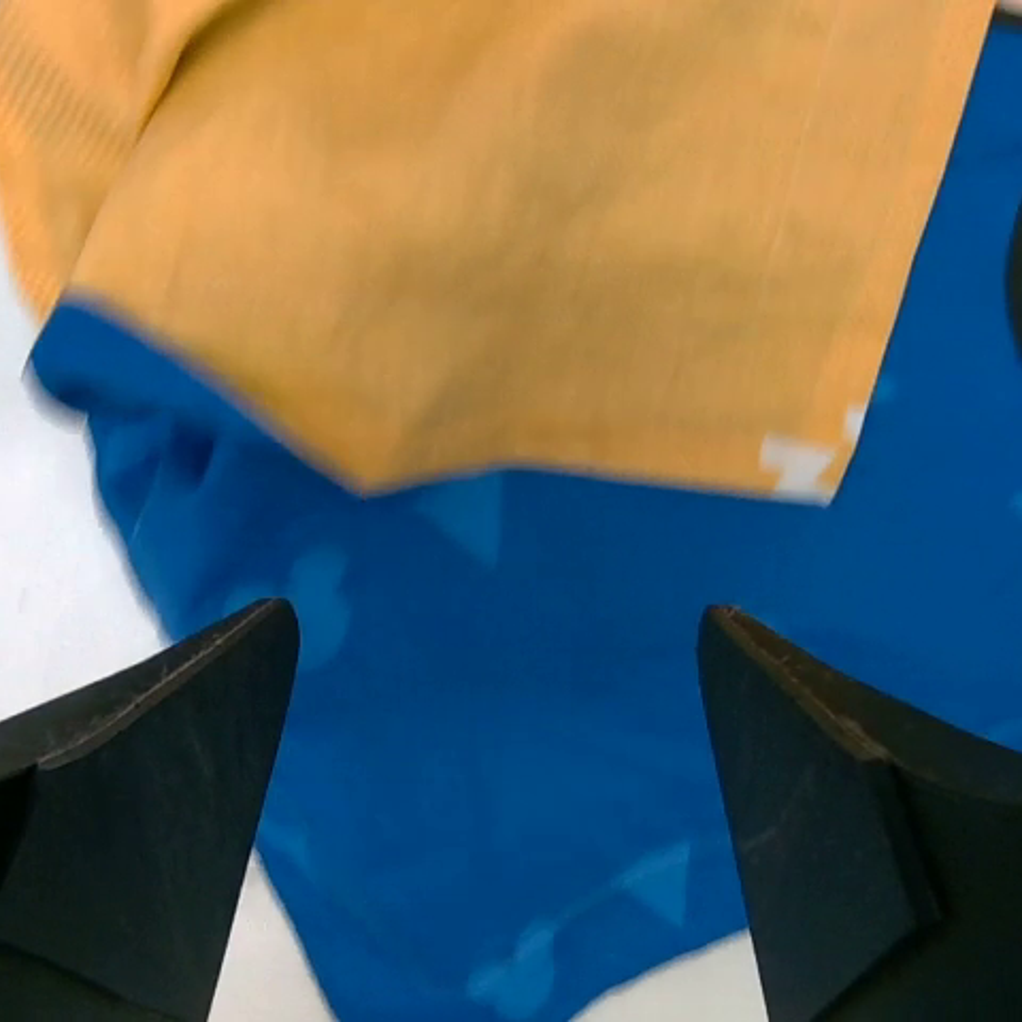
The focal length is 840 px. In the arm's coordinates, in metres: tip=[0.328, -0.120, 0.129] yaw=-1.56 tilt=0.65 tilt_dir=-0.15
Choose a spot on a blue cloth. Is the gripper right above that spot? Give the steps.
Blue cloth: at (490, 842)
Going straight down, the gripper lands at: (465, 497)
Gap right in the image ≈ 0.008 m
Gap up in the image ≈ -0.123 m
Image right, in the arm's axes = (cos(yaw), sin(yaw)) = (cos(-1.56), sin(-1.56)) = (0.011, -1.000)
Image up, in the arm's axes = (-sin(yaw), cos(yaw)) = (1.000, 0.011)
Move = gap right × image right + gap up × image up = 0.008 × (0.011, -1.000) + (-0.123) × (1.000, 0.011) = (-0.123, -0.009) m
Target = tip + move = (0.328, -0.120) + (-0.123, -0.009) = (0.205, -0.129) m
Distance to move = √((-0.123)² + (-0.009)²) = 0.123 m
Lined up (within 0.02 m)? 0.123 ≥ 0.02, so no
